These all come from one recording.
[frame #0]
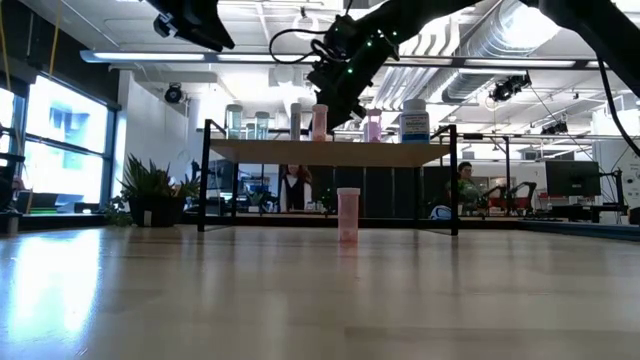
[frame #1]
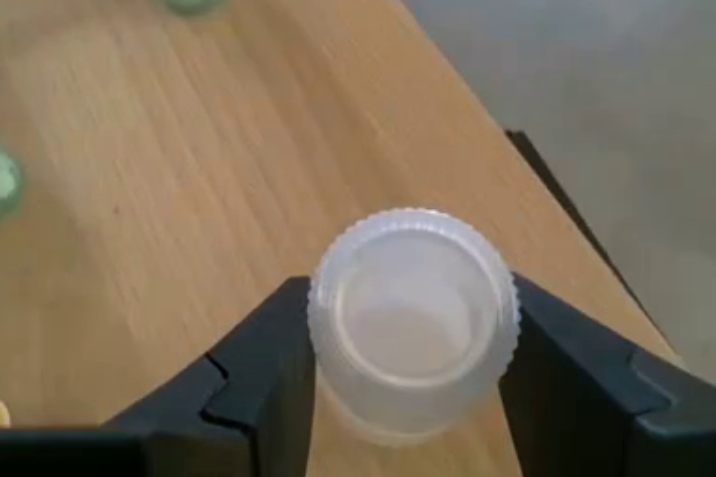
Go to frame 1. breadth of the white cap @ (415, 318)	3.2cm
